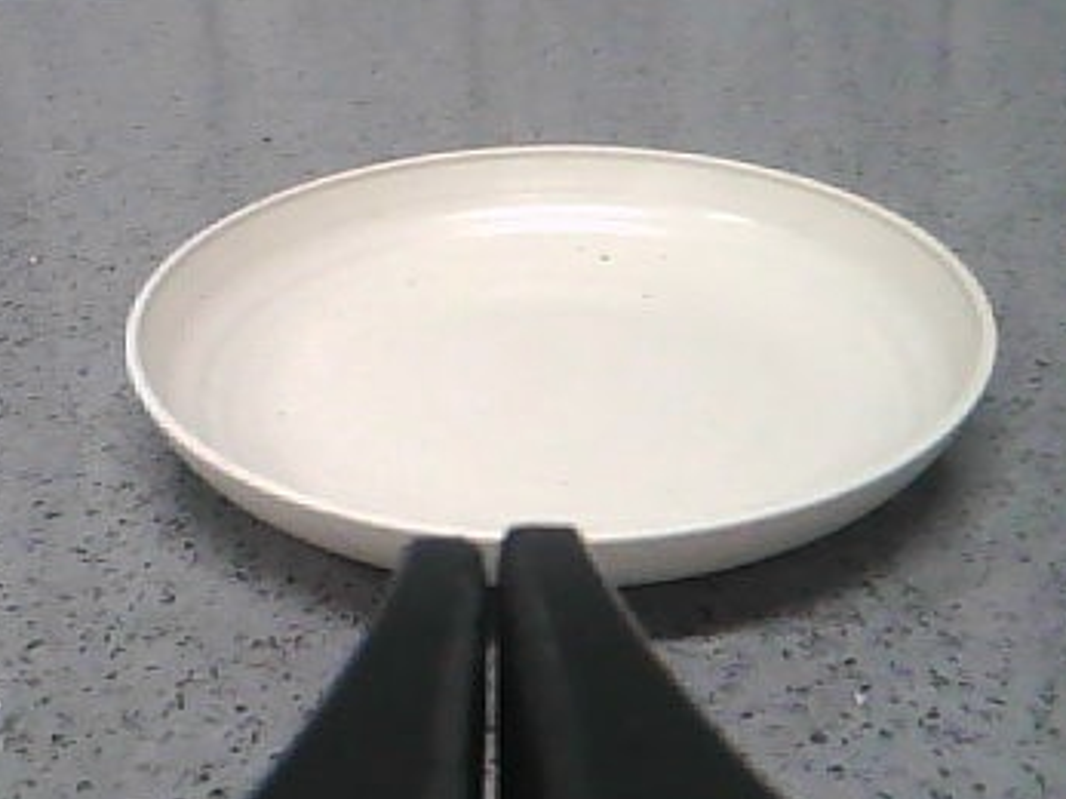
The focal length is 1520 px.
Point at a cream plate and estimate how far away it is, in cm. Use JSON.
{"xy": [692, 361], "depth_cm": 37.1}
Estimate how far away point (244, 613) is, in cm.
29.7
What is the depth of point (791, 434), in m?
0.339
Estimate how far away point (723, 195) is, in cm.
42.6
